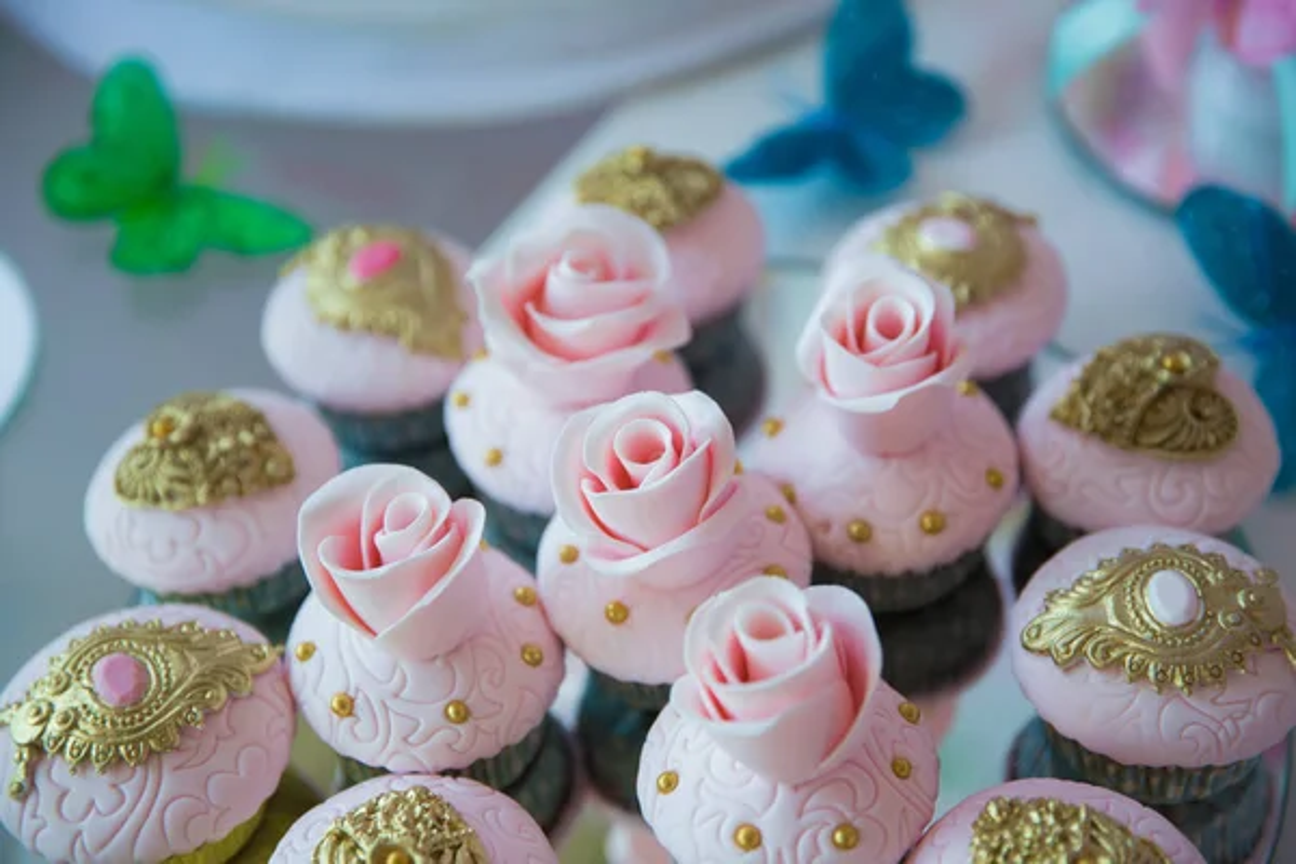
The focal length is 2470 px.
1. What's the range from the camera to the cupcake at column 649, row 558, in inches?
21.9 in.
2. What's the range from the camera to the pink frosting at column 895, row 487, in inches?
24.1 in.
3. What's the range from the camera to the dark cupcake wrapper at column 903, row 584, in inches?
24.7 in.
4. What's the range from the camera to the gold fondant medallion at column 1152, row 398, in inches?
24.4 in.
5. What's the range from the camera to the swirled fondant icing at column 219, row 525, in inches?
24.3 in.
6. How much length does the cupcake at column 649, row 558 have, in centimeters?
9.5 cm.
